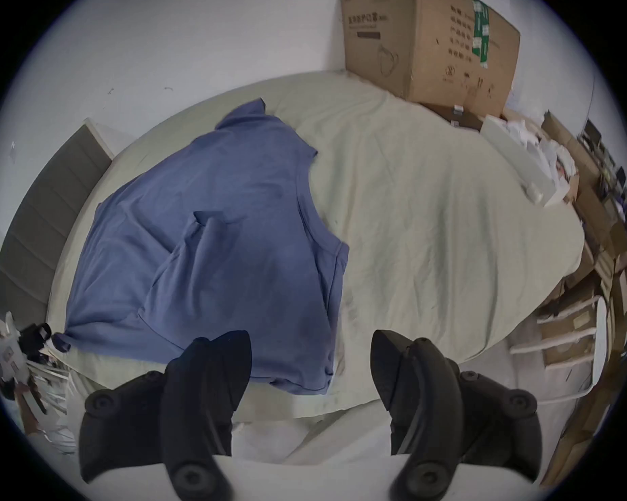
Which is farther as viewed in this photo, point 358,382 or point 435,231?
point 435,231

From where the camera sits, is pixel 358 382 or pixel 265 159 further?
pixel 265 159

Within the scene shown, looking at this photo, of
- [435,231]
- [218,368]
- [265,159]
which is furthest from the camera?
[265,159]

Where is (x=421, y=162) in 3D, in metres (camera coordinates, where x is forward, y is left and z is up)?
(0.265, -0.179, 0.145)

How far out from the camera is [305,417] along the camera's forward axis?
0.426ft

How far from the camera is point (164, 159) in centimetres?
37.7

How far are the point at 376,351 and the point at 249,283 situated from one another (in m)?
0.139

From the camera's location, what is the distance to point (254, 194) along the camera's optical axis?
25.4cm

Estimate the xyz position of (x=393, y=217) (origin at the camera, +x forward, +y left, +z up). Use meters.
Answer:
(0.217, -0.097, 0.040)

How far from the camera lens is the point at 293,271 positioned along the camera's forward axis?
19.1 cm

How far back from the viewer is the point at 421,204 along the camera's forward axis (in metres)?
0.224

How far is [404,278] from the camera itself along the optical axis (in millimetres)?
181

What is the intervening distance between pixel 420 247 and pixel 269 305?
0.172 m

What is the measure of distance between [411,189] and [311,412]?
286mm

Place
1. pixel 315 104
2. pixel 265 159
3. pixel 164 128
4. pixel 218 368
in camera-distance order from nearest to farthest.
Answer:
pixel 218 368
pixel 265 159
pixel 315 104
pixel 164 128

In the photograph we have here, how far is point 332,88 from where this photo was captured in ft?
1.612

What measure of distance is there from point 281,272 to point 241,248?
5.8 centimetres

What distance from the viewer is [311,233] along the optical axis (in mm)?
213

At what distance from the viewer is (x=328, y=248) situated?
7.92 inches

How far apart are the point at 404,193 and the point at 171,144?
63.8 centimetres

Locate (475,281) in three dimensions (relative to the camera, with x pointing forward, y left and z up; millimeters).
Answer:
(169, -188, -36)

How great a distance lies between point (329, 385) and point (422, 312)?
11.2 centimetres
